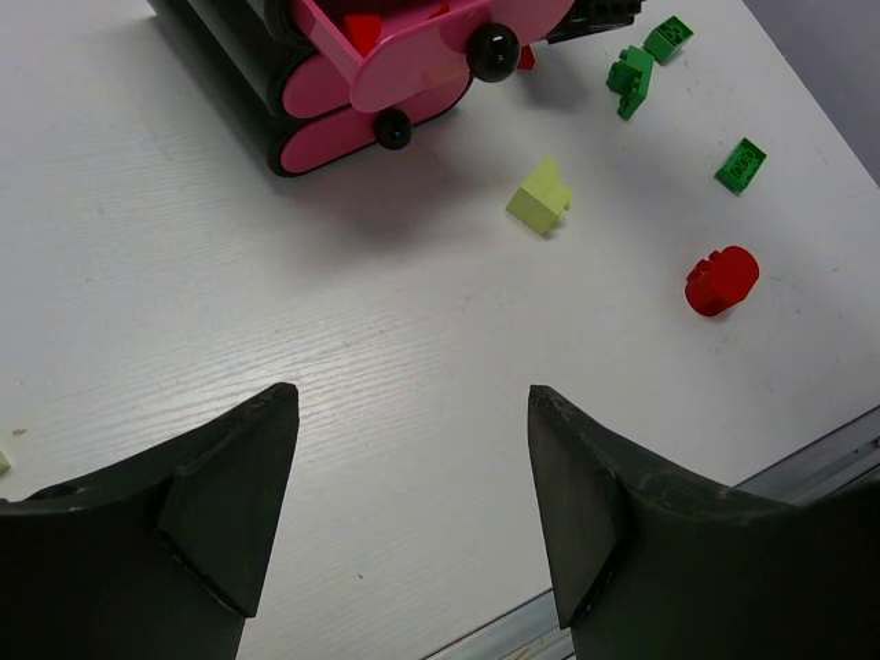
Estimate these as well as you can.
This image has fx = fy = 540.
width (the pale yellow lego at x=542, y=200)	3.9 cm
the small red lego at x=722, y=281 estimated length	6.8 cm
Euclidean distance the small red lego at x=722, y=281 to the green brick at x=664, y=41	29.6 cm
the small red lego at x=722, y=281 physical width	4.4 cm
